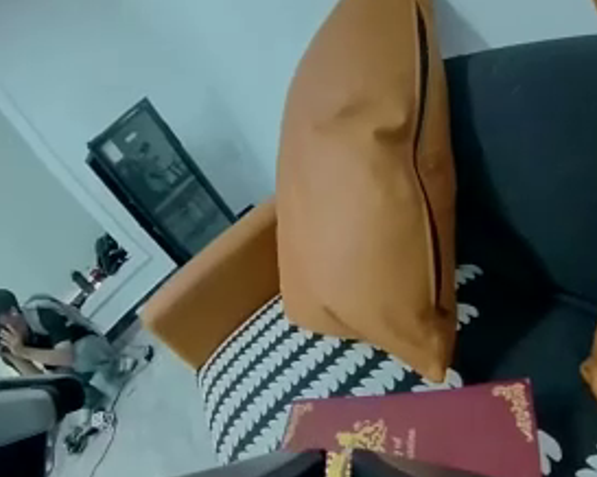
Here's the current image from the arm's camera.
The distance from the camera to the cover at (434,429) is 0.25 metres.
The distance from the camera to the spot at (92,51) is 1.92 metres.
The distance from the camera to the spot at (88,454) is 1.43 metres.
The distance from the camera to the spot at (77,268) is 2.34 metres.
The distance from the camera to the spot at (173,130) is 2.16 metres.
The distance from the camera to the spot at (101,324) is 2.33 metres.
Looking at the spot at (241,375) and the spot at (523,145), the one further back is the spot at (241,375).
